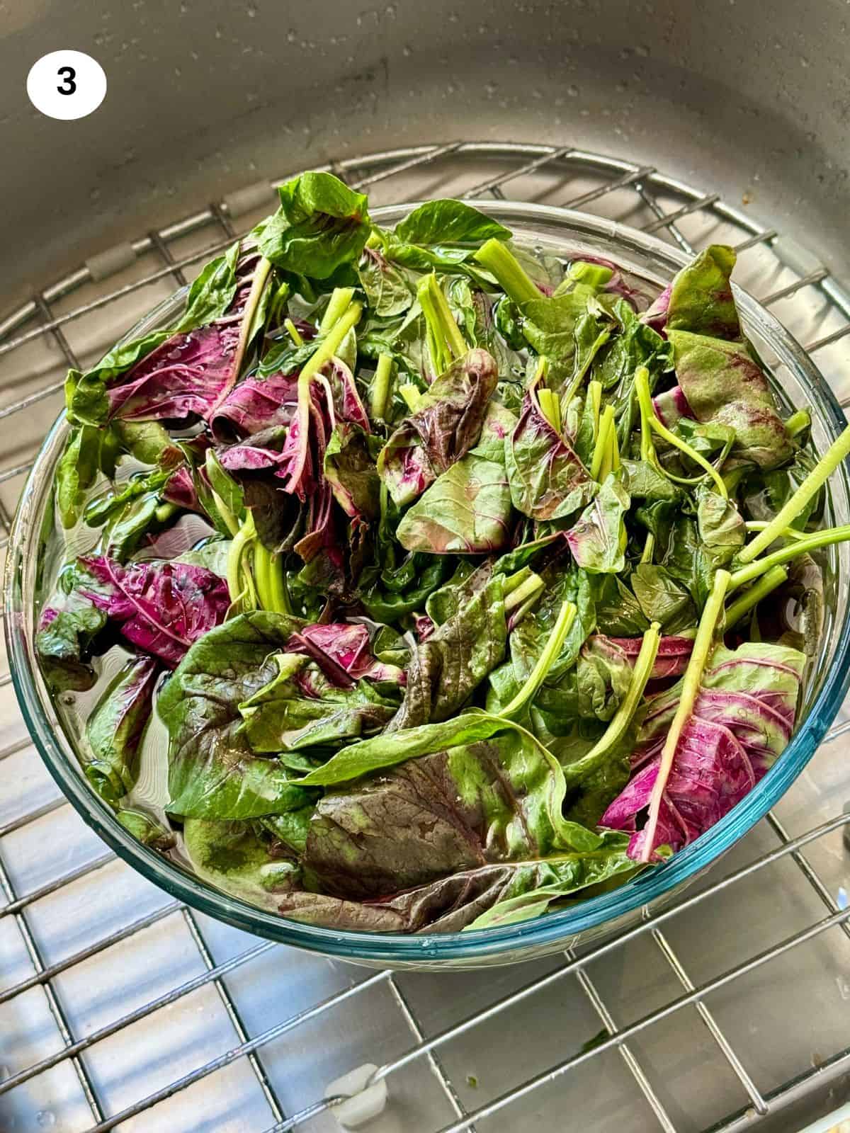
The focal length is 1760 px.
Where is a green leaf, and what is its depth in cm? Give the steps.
Location: (473, 895)
Edge pixels: (286, 915), (632, 864)
Size in the image = √((632 − 286)² + (915 − 864)²) = 350 px
Actual size ≈ 10.1 cm
Distance from the camera = focal length × actual size / size in the image = 1760 × 10.1 / 350 = 50.8 cm
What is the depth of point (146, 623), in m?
0.56
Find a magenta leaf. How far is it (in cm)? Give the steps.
Location: (159, 603)
Edge pixels: (82, 564), (222, 620)
Size in the image = √((222 − 82)² + (620 − 564)²) = 151 px
Actual size ≈ 4.8 cm
Distance from the camera = focal length × actual size / size in the image = 1760 × 4.8 / 151 = 55.9 cm
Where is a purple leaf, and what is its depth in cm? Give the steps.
Location: (712, 743)
Edge pixels: (630, 855), (791, 651)
Size in the image = √((791 − 630)² + (855 − 651)²) = 260 px
Actual size ≈ 7.7 cm
Distance from the camera = focal length × actual size / size in the image = 1760 × 7.7 / 260 = 52.1 cm
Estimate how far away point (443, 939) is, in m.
0.50
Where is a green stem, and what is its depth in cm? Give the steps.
Location: (686, 704)
Edge pixels: (640, 860), (724, 570)
Size in the image = √((724 − 640)² + (860 − 570)²) = 302 px
Actual size ≈ 9.0 cm
Distance from the camera = focal length × actual size / size in the image = 1760 × 9.0 / 302 = 52.5 cm
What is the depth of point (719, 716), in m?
0.52
